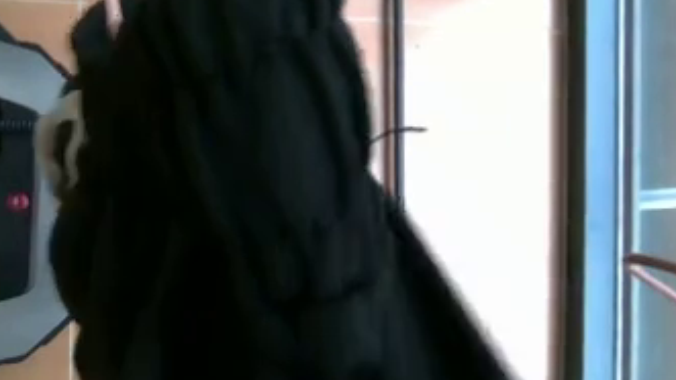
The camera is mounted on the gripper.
Distance of point (540, 315) relative to point (583, 29), in m?
=> 0.54
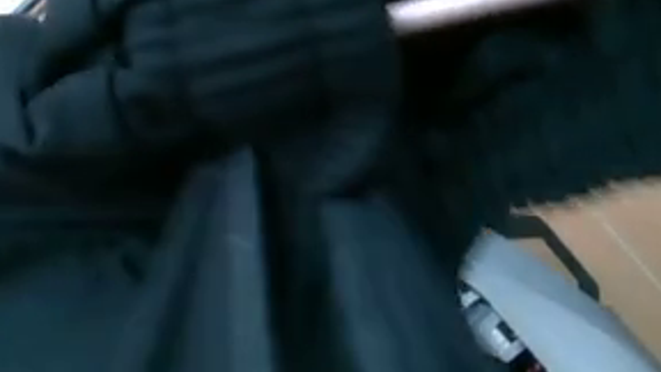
Distance of point (508, 274) relative to point (572, 288), in m?
=> 0.10
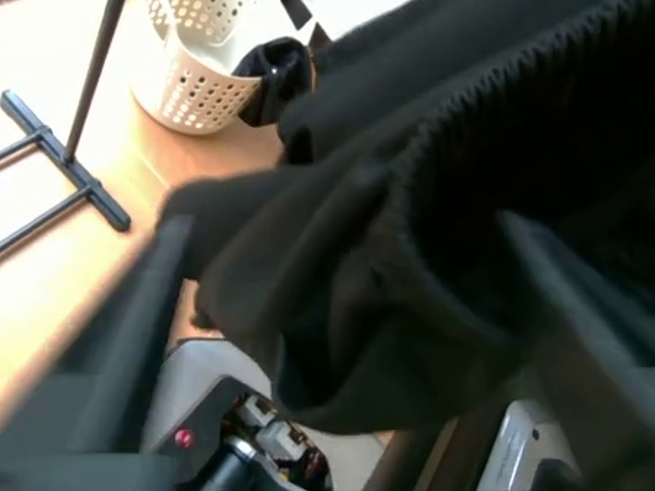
Distance of point (257, 101) relative to point (66, 210), in m?
=> 0.52
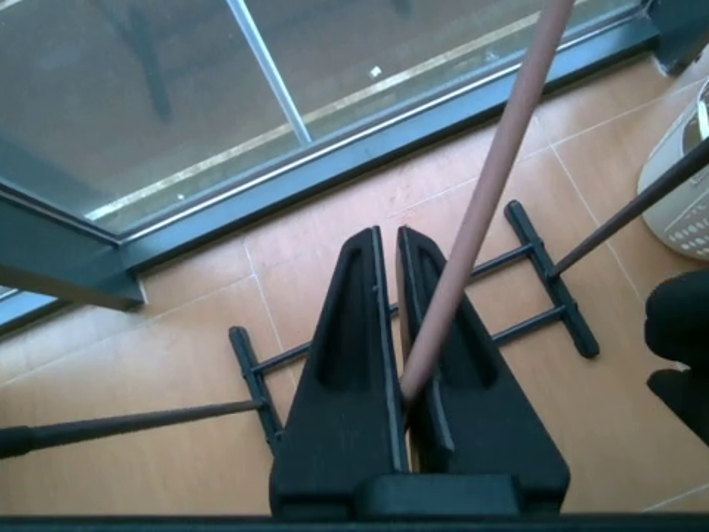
Distance of point (8, 324) relative to point (209, 238), in m?
=> 0.57
